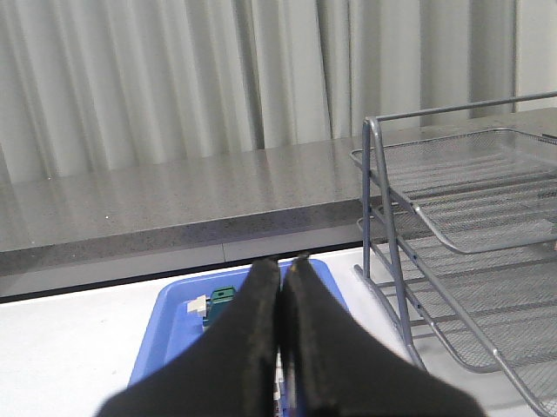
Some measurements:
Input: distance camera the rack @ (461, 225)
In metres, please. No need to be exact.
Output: roughly 0.5 metres
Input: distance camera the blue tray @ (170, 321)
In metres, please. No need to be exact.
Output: roughly 0.6 metres
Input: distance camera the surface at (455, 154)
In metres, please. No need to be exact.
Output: roughly 0.7 metres
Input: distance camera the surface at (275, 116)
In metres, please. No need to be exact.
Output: roughly 1.4 metres
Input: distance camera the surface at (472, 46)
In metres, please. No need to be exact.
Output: roughly 1.4 metres
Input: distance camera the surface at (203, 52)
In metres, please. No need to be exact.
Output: roughly 1.3 metres
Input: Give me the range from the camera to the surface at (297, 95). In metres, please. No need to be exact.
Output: roughly 1.3 metres
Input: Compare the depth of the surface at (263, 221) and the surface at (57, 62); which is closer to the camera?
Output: the surface at (263, 221)
